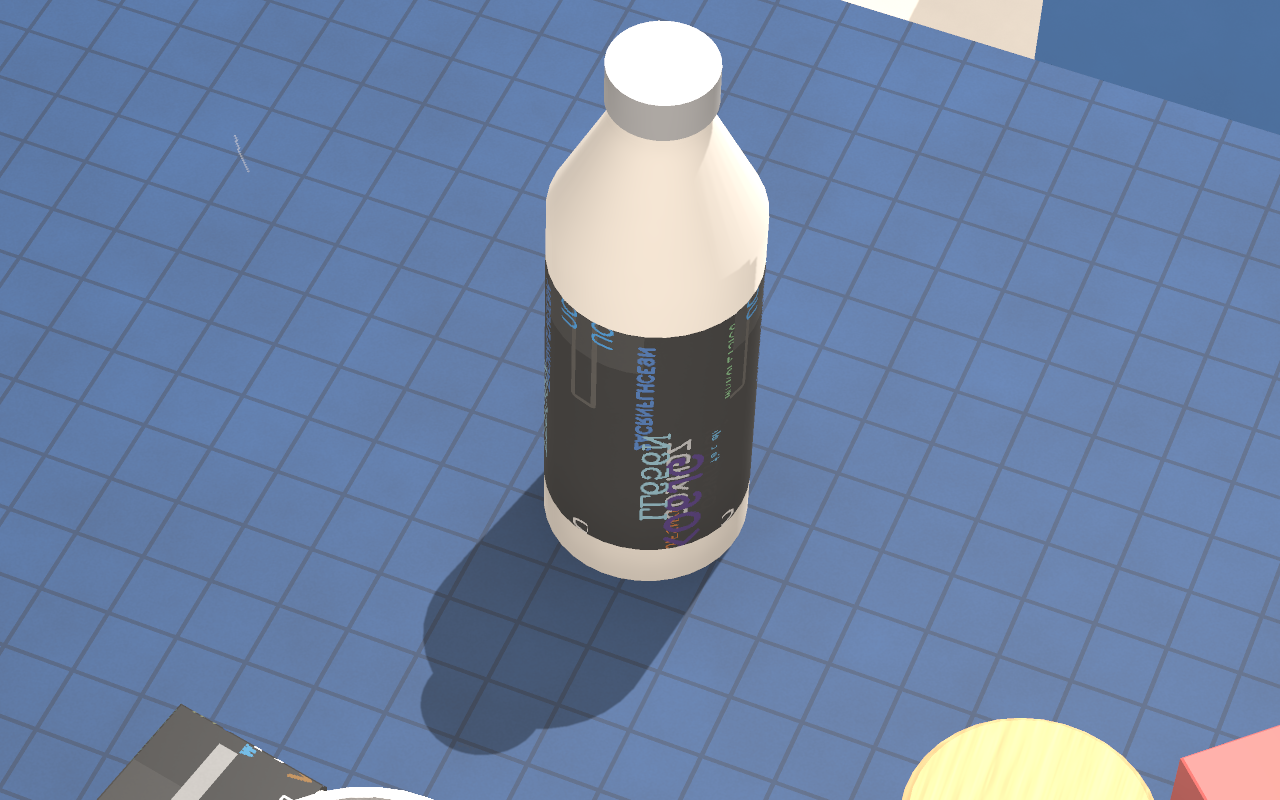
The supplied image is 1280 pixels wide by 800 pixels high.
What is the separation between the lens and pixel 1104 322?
1.160 m

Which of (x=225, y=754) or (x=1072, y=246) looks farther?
(x=1072, y=246)

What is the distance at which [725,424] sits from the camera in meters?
1.051

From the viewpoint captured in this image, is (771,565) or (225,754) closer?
(225,754)

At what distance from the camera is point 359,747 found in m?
1.057

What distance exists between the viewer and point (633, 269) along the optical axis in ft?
3.259

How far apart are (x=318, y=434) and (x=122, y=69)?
0.163 metres

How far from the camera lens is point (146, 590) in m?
1.088

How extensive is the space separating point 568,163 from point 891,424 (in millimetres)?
171

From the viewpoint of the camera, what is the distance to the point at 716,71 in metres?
0.970

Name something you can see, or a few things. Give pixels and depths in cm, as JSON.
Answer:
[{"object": "bottle", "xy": [653, 317], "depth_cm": 100.3}]

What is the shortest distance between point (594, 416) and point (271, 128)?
0.210m

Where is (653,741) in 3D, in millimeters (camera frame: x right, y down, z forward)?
(4, 95, 1060)

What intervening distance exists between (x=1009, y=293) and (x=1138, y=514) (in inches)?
3.55

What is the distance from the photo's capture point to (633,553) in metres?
1.085

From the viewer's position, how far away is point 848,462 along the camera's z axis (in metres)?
1.123

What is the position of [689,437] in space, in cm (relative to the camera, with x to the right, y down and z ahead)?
(1.4, 1.0, 104.6)

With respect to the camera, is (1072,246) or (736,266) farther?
(1072,246)
